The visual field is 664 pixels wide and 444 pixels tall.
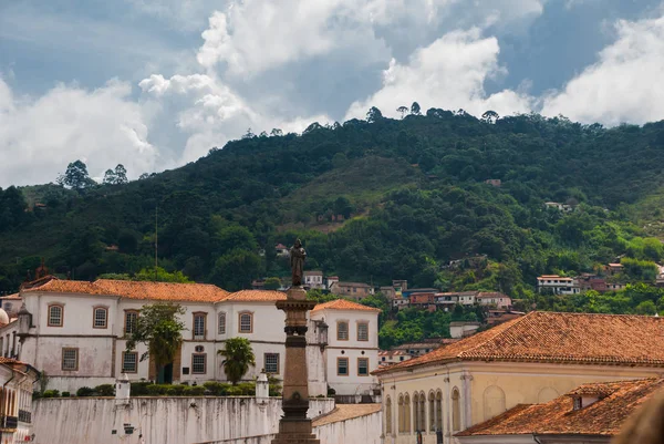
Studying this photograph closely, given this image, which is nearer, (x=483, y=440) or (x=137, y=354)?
(x=483, y=440)

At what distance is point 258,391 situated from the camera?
194 feet

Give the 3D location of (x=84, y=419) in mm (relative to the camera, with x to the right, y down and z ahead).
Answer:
(-13977, 11132, 56312)

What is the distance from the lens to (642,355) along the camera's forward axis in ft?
118

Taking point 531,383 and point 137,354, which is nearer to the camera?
point 531,383

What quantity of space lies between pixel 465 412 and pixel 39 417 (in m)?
30.2

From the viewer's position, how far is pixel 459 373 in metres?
35.1

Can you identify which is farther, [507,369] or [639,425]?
[507,369]

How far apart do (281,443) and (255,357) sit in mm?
38737

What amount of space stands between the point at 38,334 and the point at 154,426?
32.6 ft

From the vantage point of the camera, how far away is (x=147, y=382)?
6156 cm

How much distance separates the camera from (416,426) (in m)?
38.7

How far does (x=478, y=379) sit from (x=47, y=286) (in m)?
35.0

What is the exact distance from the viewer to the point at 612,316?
128 feet

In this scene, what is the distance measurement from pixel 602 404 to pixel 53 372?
41.0 metres

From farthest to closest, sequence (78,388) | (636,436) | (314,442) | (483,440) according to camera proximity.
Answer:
(78,388)
(483,440)
(314,442)
(636,436)

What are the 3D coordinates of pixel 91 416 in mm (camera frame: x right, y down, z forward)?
(-13610, 11013, 56344)

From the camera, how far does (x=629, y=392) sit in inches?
1107

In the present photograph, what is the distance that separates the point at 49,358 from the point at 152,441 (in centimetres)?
949

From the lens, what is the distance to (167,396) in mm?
57562

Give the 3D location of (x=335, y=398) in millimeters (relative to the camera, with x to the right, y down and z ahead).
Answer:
(253, 11511, 65188)

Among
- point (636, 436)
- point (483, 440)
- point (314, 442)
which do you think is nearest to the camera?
point (636, 436)

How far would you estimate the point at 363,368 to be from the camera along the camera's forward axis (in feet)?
225
